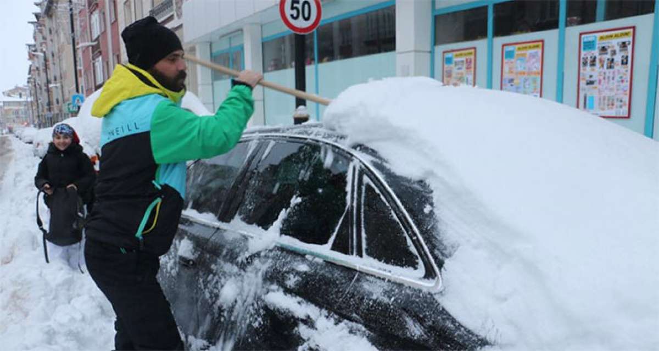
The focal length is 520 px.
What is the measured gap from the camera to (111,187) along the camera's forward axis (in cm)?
230

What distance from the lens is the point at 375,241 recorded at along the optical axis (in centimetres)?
188

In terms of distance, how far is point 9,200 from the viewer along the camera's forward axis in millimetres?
10180

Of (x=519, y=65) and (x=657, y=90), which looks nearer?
(x=657, y=90)

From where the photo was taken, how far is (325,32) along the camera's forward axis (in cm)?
1100

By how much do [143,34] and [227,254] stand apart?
3.55 ft

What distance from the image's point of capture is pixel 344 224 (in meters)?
2.01

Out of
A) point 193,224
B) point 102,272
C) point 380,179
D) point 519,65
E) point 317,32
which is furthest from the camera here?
point 317,32

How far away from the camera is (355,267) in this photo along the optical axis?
1.88m

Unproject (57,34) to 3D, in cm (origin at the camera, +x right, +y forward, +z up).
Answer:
(-2735, 5228, 1422)

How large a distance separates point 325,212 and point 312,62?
32.0 ft

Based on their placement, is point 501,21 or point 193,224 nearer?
point 193,224

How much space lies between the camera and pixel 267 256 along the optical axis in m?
2.27

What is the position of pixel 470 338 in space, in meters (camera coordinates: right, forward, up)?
(0.40, 1.48, -0.46)

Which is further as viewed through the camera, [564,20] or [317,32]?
[317,32]

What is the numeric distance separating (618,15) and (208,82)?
45.0ft

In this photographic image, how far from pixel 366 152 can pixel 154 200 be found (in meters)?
0.96

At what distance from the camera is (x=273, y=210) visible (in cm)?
244

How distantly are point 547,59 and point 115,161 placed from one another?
6036 millimetres

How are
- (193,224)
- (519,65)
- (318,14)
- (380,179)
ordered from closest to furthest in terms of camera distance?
1. (380,179)
2. (193,224)
3. (318,14)
4. (519,65)

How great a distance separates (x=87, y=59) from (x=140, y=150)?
4335cm

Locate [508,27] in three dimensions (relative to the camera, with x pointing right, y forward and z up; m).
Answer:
(2.49, 7.21, 2.06)

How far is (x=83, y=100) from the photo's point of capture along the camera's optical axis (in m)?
23.6
